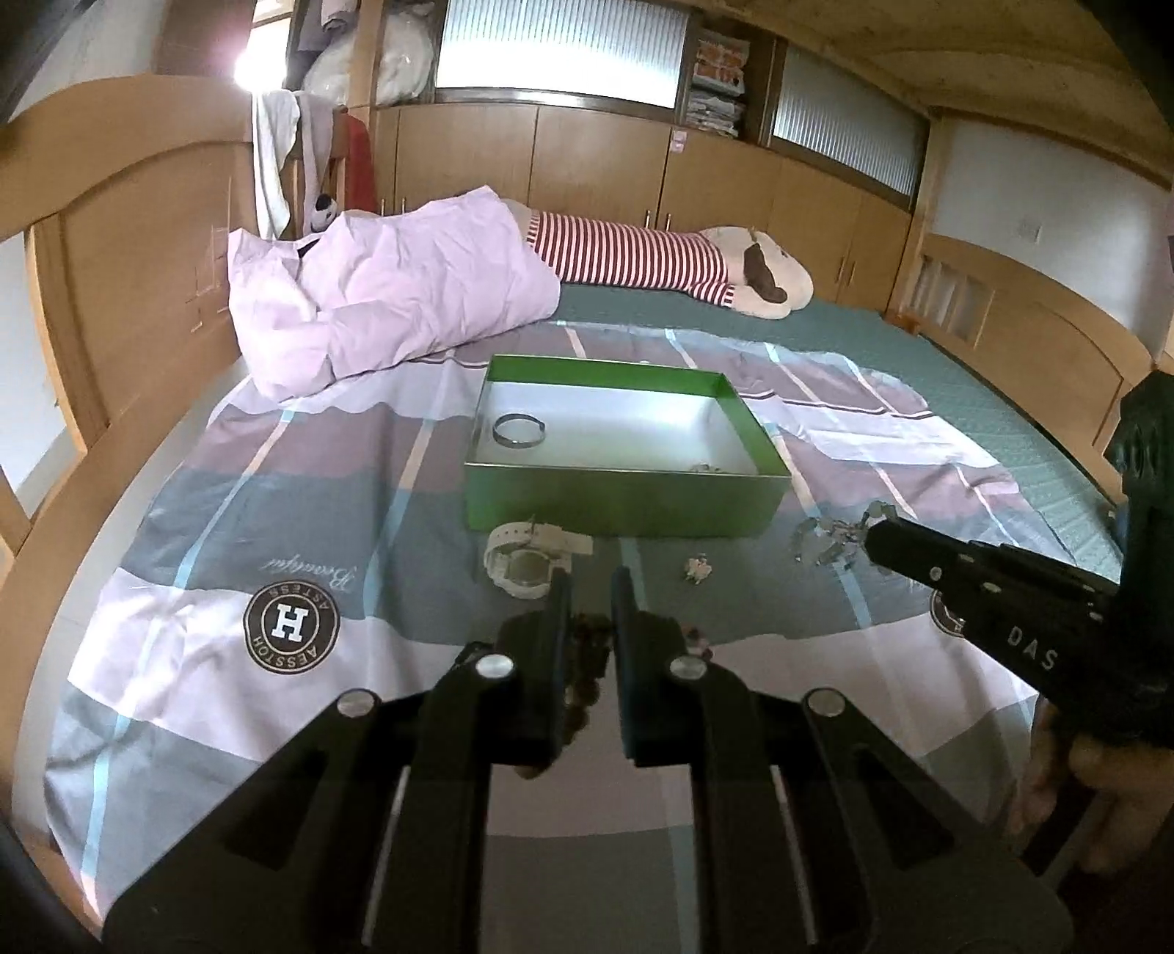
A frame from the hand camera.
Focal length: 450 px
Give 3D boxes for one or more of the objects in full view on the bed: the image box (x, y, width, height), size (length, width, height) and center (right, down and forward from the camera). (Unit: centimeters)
white wristwatch: [484, 522, 110, 78]; [7.4, 2.7, 5.4]; [-3.6, 6.1, 31.6] cm

